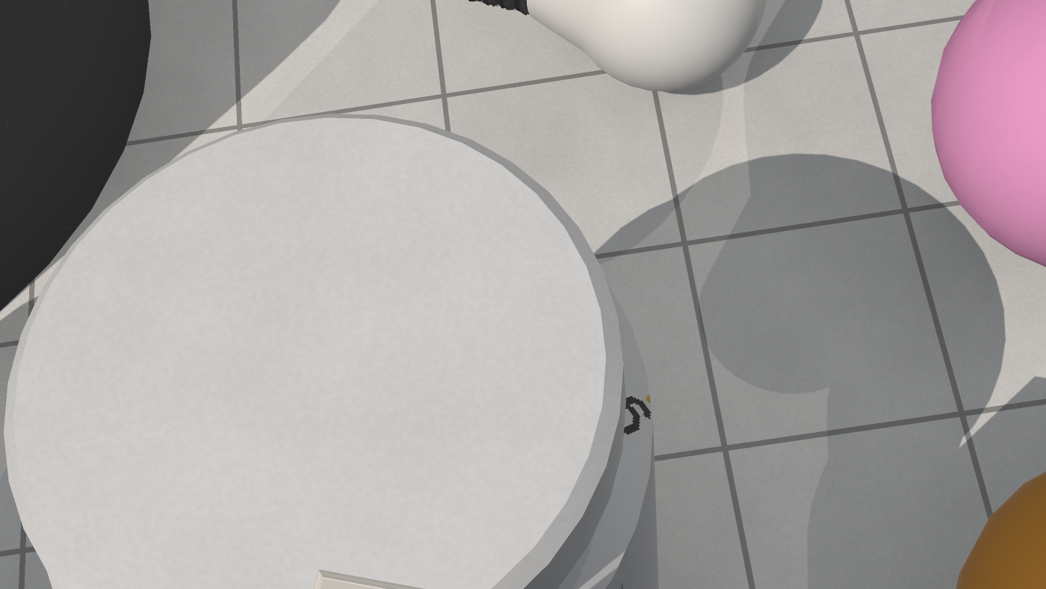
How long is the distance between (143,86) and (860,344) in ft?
0.598

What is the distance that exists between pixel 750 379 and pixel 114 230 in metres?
0.166

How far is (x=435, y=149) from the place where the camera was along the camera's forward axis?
200mm

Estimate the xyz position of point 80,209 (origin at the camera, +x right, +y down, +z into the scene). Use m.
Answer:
(-0.103, -0.020, 0.358)

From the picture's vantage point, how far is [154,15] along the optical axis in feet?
1.271

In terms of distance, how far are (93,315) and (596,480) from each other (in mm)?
67

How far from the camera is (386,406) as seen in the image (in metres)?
0.184

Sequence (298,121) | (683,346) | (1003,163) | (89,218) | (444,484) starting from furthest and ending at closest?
(89,218), (683,346), (1003,163), (298,121), (444,484)

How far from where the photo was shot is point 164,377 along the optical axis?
0.188 metres

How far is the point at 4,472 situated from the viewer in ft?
1.091

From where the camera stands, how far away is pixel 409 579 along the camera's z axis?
0.569ft

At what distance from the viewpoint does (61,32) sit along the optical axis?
1.078 feet

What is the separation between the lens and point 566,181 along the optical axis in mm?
354

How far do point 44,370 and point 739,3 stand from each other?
0.191 metres

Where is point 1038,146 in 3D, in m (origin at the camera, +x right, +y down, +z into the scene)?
(0.096, -0.027, 0.287)

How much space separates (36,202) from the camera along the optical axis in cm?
34.2

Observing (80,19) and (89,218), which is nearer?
(80,19)

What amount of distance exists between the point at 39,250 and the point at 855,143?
187 mm

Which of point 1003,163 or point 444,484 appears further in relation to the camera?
point 1003,163

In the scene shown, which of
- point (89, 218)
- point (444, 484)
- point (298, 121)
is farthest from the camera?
point (89, 218)

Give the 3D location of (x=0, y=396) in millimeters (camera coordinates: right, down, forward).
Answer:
(-116, 23, 341)

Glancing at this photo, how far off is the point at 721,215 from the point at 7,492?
16.7 cm
